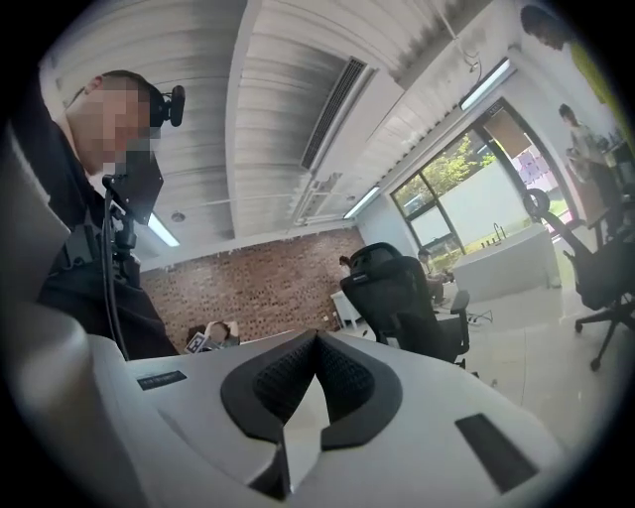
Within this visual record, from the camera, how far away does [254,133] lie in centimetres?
205.1

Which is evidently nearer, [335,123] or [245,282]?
[335,123]

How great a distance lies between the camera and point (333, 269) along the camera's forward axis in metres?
5.775

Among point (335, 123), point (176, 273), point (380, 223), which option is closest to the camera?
point (335, 123)

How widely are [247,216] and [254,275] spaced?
1846mm

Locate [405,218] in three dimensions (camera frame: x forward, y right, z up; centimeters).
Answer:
(525.4, 361.4, 133.8)

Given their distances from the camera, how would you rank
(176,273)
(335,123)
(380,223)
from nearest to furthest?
(335,123)
(176,273)
(380,223)

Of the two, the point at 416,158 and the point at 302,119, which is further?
the point at 416,158

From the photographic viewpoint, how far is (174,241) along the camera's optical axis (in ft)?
9.311

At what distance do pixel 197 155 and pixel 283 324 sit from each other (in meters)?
4.808

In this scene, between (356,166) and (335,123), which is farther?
(356,166)

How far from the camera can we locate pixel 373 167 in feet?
13.860

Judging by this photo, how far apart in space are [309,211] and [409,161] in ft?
12.960

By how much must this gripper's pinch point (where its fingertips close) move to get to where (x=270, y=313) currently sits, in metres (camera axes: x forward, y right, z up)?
(4.269, -1.335, -1.831)

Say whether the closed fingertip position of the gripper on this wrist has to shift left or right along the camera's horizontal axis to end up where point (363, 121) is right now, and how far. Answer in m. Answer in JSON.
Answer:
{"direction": "right", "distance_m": 0.884}

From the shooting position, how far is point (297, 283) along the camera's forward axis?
5042 mm

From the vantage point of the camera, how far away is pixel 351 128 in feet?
7.004

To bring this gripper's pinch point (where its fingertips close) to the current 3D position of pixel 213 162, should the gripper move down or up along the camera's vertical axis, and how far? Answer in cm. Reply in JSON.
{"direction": "up", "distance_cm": 174.0}

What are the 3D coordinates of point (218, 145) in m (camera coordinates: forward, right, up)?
(1.972, -1.619, 1.842)

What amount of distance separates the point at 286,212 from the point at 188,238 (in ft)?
10.657

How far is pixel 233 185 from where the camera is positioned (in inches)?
105.55

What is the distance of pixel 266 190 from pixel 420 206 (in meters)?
5.219

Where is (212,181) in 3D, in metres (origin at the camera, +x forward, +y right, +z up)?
(2.593, -2.097, 1.497)

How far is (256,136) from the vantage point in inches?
83.60

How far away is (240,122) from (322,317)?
5.576m

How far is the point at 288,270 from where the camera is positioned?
5.072 meters

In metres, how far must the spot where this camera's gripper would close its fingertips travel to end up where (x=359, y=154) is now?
3.645
